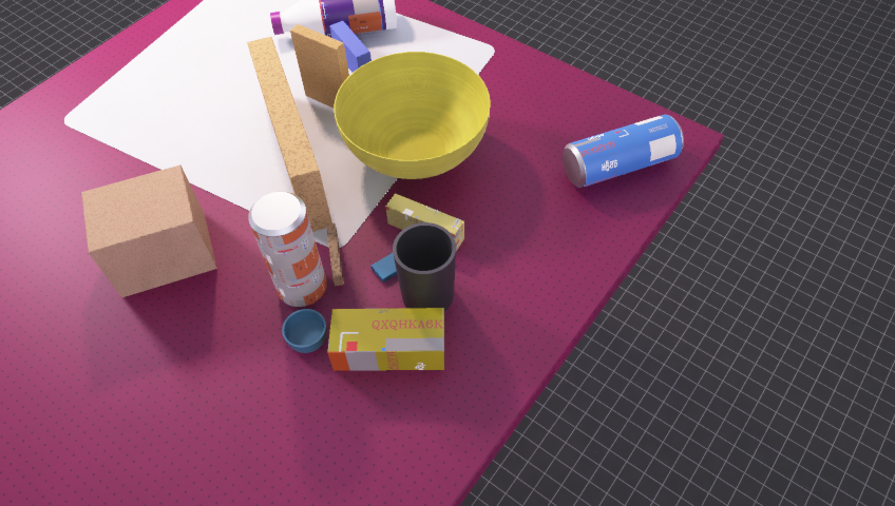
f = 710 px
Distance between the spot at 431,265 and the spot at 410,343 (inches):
4.2
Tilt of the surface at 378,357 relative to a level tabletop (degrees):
90
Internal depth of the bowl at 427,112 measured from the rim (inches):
3.1
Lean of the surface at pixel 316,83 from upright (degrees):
0
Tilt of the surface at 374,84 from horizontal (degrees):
68
